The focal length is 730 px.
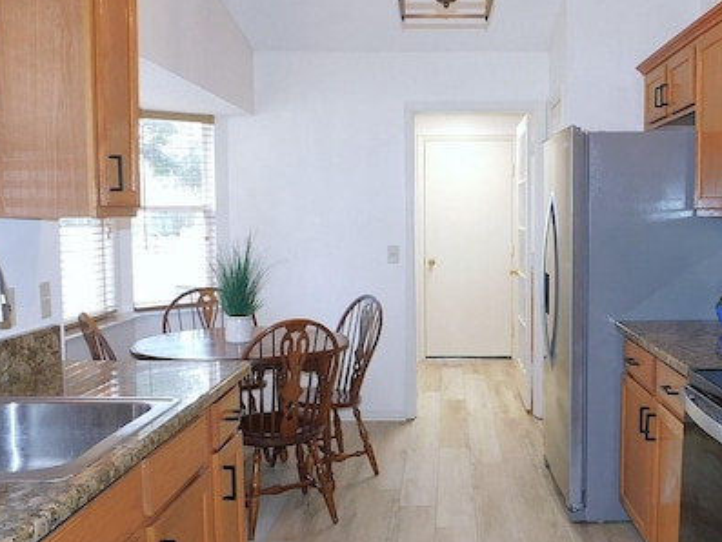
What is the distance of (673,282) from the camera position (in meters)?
2.96

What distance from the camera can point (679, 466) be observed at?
2.26 m

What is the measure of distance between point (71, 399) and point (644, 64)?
2.95 m

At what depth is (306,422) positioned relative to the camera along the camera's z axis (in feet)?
10.9

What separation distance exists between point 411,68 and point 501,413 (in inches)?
93.5

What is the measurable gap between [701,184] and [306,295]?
8.95 feet

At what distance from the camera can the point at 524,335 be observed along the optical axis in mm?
5071

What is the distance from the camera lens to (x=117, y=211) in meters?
2.24

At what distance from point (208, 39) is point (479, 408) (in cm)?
295

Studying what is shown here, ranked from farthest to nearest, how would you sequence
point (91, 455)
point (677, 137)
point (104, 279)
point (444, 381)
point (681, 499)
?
point (444, 381) → point (104, 279) → point (677, 137) → point (681, 499) → point (91, 455)

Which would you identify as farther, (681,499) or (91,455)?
(681,499)

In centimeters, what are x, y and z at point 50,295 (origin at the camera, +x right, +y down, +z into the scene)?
(-95, 8, 237)

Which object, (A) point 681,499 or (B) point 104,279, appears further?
(B) point 104,279

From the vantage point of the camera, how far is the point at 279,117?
4.83 m

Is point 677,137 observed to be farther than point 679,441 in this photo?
Yes

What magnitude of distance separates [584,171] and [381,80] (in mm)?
2112

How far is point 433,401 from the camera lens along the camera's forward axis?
5.36m

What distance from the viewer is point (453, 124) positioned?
660 centimetres

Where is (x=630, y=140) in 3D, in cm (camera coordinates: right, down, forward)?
(112, -54, 293)

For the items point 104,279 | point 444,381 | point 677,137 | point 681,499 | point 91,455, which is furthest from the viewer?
point 444,381

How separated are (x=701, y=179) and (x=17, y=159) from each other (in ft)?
7.84

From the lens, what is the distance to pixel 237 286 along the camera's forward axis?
3936 millimetres

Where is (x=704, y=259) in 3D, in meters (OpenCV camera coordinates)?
(1.45, -0.05, 2.95)
